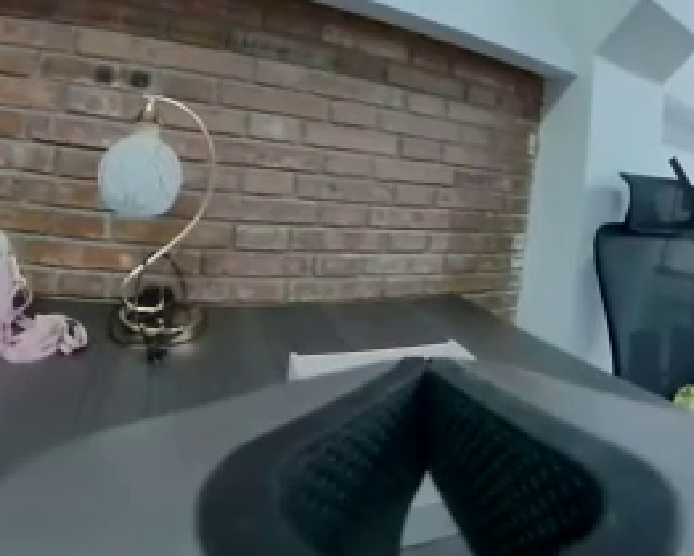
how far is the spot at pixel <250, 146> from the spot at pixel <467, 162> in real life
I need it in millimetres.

557

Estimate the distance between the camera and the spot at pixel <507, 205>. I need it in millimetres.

1078

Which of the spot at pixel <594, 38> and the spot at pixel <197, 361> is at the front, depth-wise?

spot at pixel <197, 361>

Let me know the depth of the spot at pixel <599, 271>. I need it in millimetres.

850

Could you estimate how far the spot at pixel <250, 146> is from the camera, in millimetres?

807

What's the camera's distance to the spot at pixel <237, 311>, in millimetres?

861

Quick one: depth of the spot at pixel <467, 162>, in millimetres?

993

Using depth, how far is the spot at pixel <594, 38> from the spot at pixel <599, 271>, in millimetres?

638

